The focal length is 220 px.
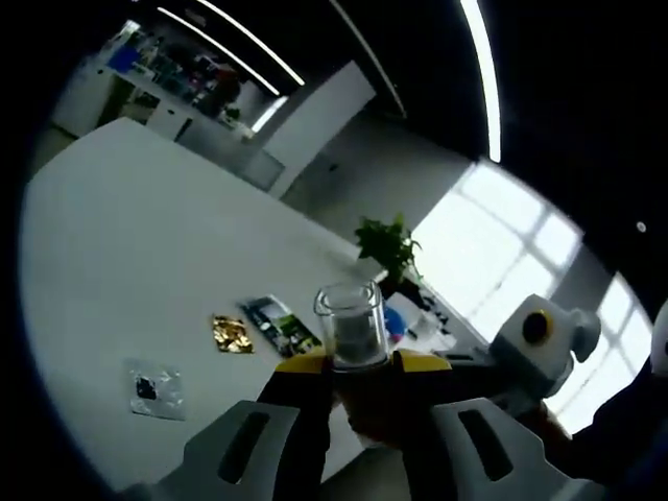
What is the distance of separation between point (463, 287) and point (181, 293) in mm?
2403

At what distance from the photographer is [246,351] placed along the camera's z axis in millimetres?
278

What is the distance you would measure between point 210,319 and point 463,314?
2.35 m

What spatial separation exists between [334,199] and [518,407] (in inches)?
124.10

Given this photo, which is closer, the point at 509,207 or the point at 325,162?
the point at 509,207

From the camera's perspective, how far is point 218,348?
0.24m

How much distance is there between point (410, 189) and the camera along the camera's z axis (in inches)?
104.49

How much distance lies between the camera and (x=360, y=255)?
1.05 m

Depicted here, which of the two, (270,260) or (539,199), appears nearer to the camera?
(270,260)

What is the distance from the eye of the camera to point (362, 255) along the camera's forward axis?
3.450 ft

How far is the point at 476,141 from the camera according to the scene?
93.74 inches

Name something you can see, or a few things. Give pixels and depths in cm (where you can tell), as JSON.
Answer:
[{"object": "white table", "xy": [125, 260]}, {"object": "potted plant", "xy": [386, 244], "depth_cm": 107.6}, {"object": "clear cap", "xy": [351, 323]}, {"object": "clear sachet", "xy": [151, 388]}, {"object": "green-and-black packet", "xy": [281, 325], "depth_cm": 38.7}, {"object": "gold sachet", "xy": [232, 333], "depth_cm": 28.3}]

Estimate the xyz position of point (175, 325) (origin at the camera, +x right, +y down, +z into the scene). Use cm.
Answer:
(-23.8, 8.9, 20.9)

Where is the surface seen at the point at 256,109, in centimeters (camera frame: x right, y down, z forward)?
(-253.7, -374.7, 426.4)

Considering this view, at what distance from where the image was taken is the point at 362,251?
1064 mm

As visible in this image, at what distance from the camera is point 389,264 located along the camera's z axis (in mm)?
1073

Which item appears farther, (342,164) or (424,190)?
(342,164)

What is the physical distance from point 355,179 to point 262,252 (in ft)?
8.81
